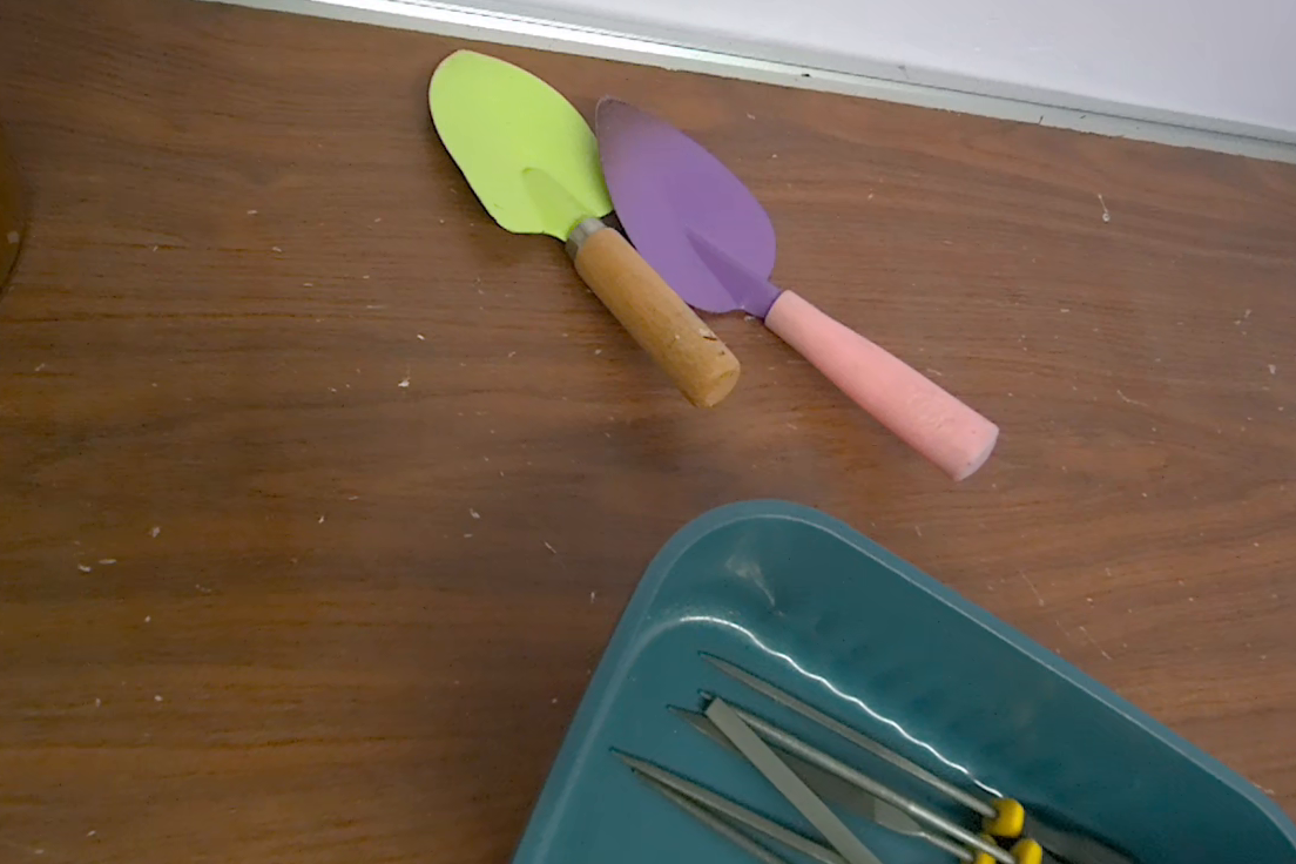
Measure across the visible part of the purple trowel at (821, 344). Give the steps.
Actual span: about 20.6 cm
Opposite edges: (596, 128), (960, 478)
Apparent span = sqrt((960 - 596)^2 + (478 - 128)^2) = 505 px
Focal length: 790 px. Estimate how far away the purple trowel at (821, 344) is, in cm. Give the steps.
Depth = focal length * actual span / apparent span = 790 * 20.6 / 505 = 32.2 cm
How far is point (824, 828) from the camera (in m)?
0.261
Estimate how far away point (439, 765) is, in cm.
24.3
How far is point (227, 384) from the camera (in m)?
0.271
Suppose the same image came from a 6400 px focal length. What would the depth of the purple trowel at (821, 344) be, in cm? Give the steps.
Depth = focal length * actual span / apparent span = 6400 * 20.6 / 505 = 261.1 cm
